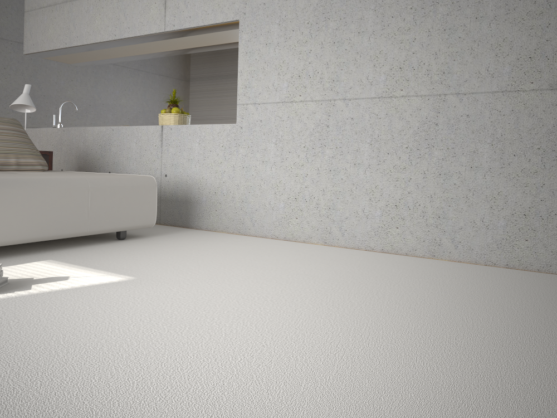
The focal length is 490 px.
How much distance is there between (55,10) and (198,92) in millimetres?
4313

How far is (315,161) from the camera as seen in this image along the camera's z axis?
4.06m

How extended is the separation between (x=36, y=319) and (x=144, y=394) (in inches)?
33.8

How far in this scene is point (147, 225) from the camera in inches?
163

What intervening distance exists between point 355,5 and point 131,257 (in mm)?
2539

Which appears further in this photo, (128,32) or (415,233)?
(128,32)

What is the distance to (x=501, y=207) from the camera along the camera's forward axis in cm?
333

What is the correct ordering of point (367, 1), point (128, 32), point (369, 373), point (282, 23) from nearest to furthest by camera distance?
point (369, 373) → point (367, 1) → point (282, 23) → point (128, 32)

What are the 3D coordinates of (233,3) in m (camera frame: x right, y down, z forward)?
(-0.42, -1.90, 4.41)

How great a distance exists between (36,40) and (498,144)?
5544mm

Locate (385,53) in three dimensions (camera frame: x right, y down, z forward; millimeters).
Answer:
(821, -1189, 3682)

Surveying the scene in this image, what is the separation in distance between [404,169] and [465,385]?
7.62 feet

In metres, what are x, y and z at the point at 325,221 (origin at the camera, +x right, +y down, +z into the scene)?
(0.38, 0.10, 4.05)

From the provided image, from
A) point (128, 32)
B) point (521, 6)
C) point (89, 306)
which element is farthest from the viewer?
point (128, 32)

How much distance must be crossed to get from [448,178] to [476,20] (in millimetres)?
1114

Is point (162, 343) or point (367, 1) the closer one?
point (162, 343)

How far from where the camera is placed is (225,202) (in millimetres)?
4594

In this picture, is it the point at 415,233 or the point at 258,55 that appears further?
the point at 258,55

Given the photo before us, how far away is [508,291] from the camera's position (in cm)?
271

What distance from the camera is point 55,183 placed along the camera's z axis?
3.39m

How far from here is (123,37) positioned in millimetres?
5206

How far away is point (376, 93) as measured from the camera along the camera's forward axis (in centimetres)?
374

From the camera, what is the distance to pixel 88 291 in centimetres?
247
